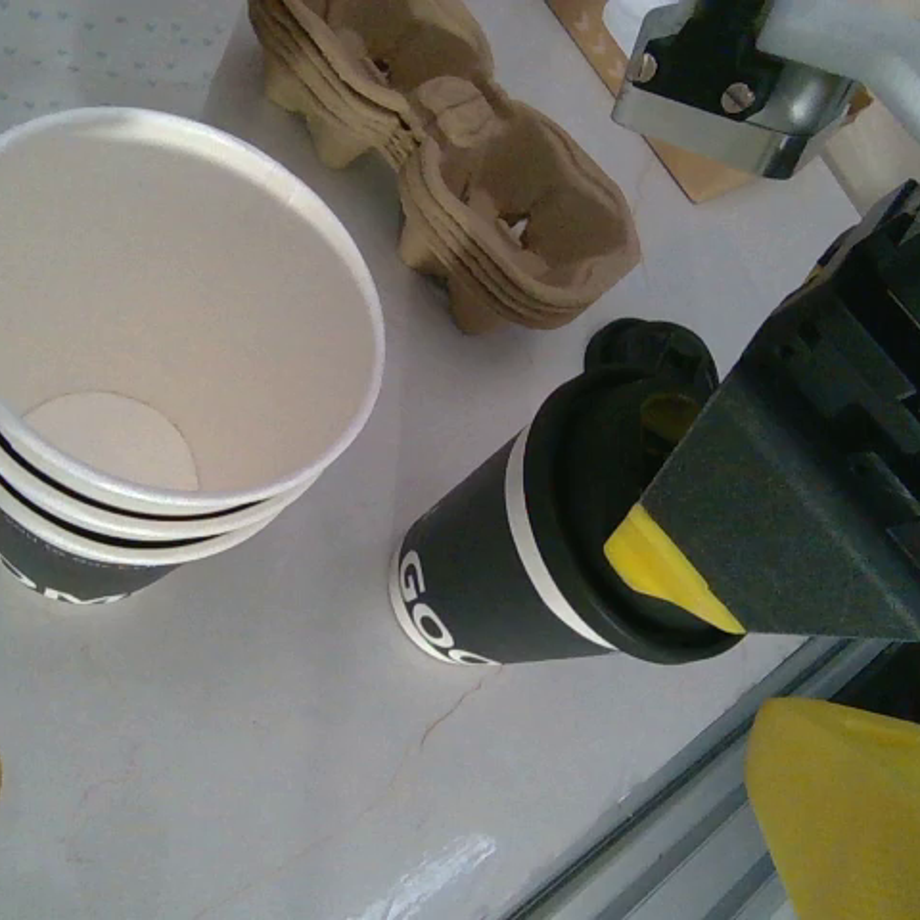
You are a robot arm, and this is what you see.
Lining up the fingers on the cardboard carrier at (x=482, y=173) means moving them 6 cm to the right and 4 cm up.
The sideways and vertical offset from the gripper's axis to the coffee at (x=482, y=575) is 4 cm to the right and 6 cm down.
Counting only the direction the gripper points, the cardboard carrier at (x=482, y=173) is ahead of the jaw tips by 33 cm.
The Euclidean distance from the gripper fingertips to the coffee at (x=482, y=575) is 15 cm.
